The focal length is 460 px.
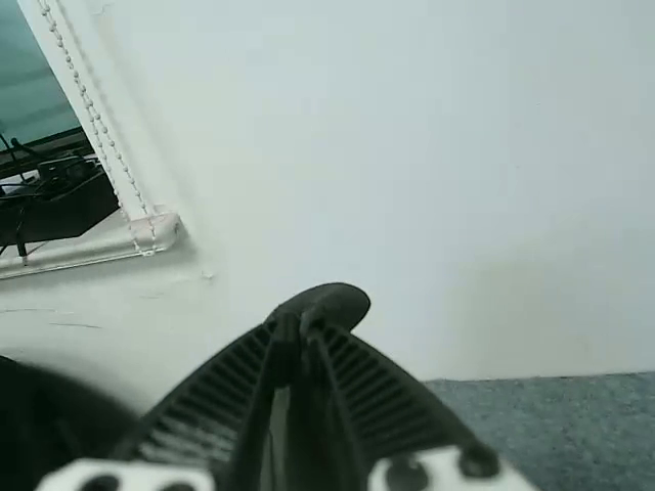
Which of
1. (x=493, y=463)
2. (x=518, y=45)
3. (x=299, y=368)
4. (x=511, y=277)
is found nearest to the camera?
(x=493, y=463)

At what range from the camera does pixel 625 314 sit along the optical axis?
0.466 metres

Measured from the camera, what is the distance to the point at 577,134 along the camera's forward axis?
0.395m

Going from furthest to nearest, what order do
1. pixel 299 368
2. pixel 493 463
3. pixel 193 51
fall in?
pixel 193 51
pixel 299 368
pixel 493 463

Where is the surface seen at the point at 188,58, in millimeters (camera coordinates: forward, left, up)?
(431, 128, 175)

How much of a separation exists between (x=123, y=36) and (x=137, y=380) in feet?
1.605

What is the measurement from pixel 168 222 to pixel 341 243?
0.194 metres

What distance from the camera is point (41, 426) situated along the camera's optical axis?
55.9cm

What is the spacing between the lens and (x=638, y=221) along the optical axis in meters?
0.419

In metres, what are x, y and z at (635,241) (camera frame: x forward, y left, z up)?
(0.429, -0.286, 0.005)

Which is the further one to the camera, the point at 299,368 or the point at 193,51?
the point at 193,51

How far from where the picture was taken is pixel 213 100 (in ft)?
1.469

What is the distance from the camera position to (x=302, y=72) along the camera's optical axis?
1.365 feet

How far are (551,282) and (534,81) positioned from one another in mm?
202

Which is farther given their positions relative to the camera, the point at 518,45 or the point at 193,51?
the point at 193,51

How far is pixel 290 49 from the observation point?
16.03 inches

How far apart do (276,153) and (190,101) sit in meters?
0.096

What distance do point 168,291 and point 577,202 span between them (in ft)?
1.563

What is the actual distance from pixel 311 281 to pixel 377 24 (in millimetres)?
280

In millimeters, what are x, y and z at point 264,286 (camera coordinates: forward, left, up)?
(557, 74, -48)

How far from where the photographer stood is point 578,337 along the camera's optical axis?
1.611 ft

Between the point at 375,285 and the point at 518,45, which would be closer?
the point at 518,45

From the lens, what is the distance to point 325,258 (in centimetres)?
51.8
